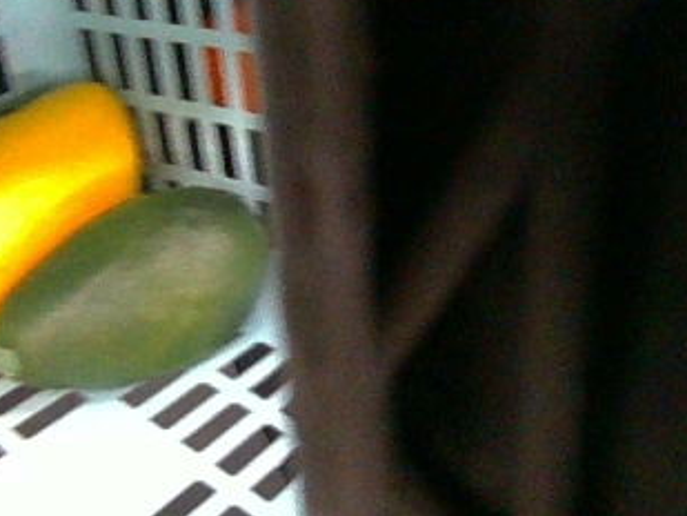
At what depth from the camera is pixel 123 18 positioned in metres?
0.293

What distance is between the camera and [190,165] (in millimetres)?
300

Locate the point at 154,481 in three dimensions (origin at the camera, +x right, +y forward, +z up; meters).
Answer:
(-0.052, 0.250, -0.061)

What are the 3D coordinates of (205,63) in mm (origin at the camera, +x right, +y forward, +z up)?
(-43, 283, 61)

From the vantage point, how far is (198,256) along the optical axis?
0.276m

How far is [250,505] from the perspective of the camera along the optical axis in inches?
9.54

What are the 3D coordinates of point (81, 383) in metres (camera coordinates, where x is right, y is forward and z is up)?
(-0.078, 0.272, -0.037)

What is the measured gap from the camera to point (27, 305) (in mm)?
270

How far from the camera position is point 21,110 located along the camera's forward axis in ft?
0.975

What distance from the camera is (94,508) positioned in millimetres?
244

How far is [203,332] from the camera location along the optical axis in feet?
0.917

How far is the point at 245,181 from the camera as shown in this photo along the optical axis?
0.292m
